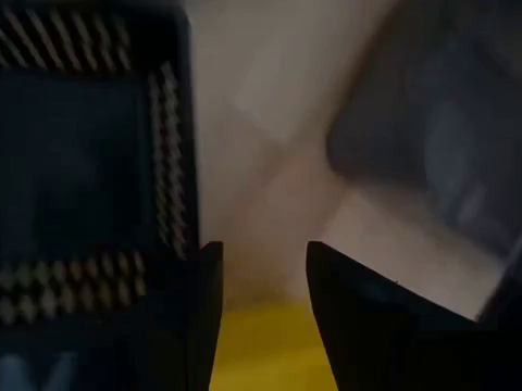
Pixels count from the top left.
| the grey basket @ <452, 141> sideways distance from gripper | 0.133 m to the right |
| claw alignment to the black basket @ <29, 163> | 0.103 m to the left, 0.017 m up |
